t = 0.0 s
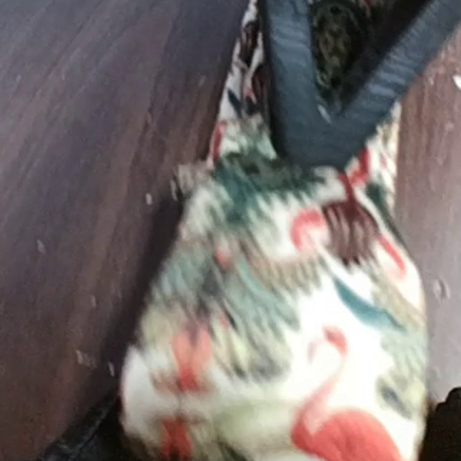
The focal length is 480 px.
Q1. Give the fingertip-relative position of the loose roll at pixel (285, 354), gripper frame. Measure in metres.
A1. left 0.001, up 0.035 and back 0.014

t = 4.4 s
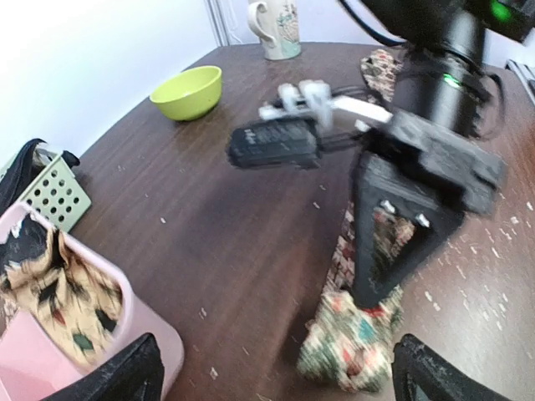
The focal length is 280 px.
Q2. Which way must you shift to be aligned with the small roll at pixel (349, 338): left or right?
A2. right

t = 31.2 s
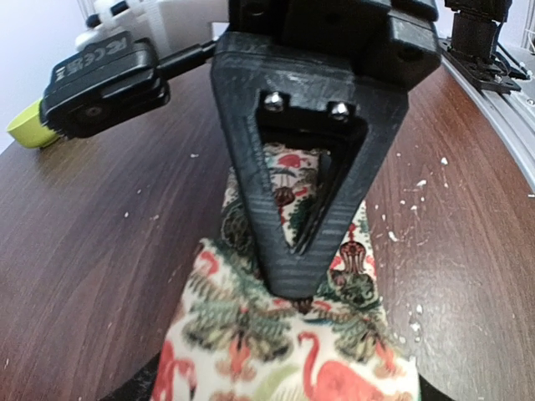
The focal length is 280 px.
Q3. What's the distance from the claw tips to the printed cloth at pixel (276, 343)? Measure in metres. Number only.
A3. 0.039

